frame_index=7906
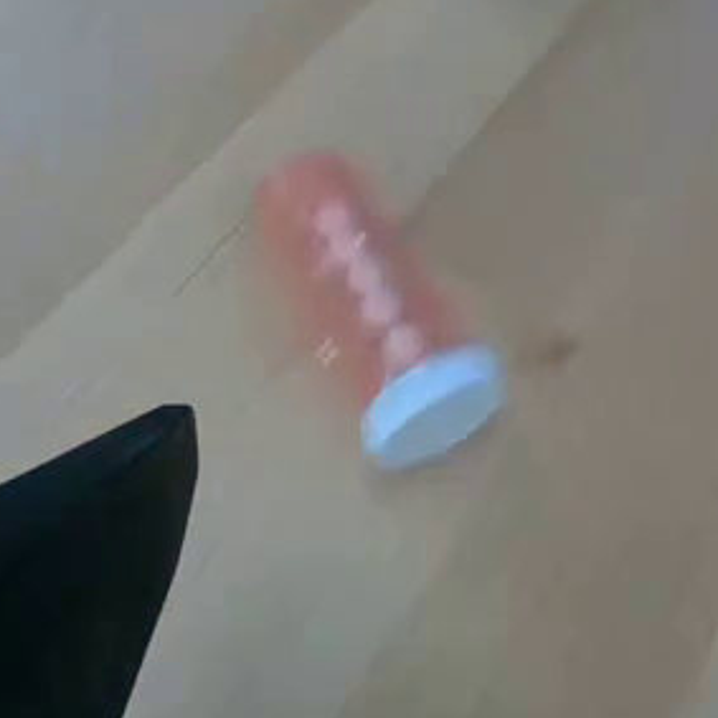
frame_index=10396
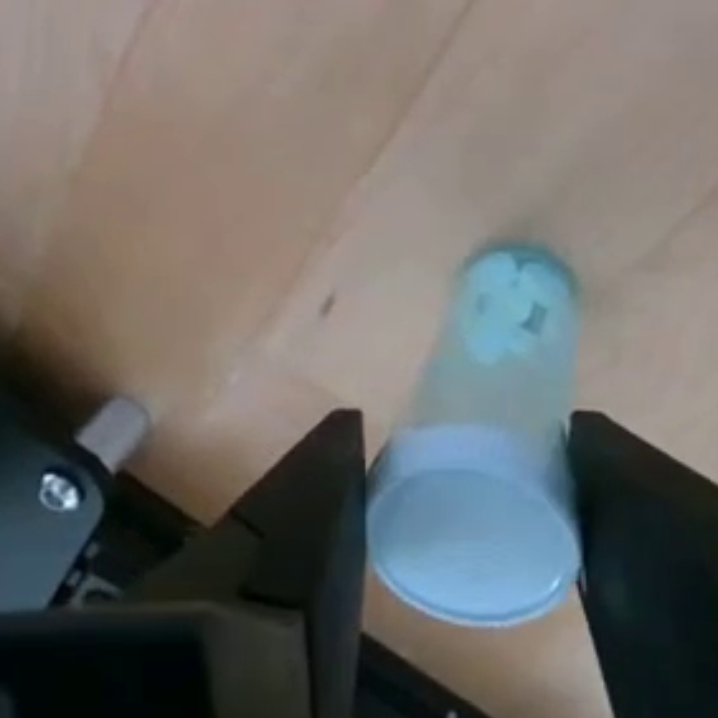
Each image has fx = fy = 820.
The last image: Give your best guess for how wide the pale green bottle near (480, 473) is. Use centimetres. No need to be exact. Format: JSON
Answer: {"estimate_cm": 2}
